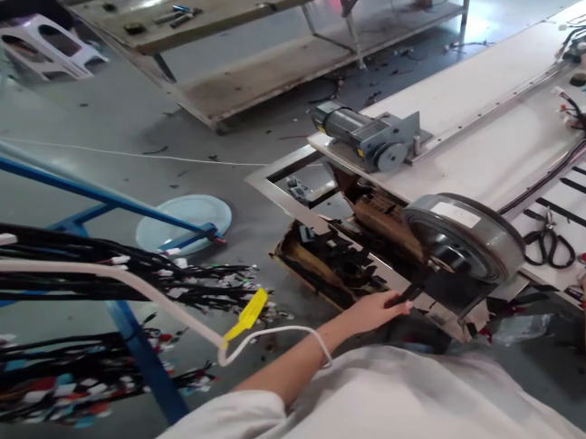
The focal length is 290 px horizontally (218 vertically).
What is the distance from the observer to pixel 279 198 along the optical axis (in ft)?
2.499

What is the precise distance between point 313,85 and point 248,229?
1.533 metres

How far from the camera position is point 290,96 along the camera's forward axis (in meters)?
2.346

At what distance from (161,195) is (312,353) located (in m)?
2.121

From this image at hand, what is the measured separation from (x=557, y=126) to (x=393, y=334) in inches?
45.01

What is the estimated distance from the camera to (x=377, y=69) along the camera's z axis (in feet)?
7.282

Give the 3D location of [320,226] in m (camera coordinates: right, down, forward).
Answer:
(0.061, 0.021, 0.663)

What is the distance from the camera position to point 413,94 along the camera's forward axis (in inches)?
30.55

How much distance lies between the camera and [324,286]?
1.044 meters

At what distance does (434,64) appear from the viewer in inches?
76.36

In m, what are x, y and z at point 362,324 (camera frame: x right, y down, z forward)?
(0.098, 0.207, 0.424)

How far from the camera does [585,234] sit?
15.67 inches

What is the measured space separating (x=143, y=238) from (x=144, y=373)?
4.507 ft

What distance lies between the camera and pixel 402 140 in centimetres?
60.6

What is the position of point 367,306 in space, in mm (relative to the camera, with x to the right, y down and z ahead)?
(113, 183, 451)

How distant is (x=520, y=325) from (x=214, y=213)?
1.746 metres

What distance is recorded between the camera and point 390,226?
822mm

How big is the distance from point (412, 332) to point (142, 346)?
0.902 m
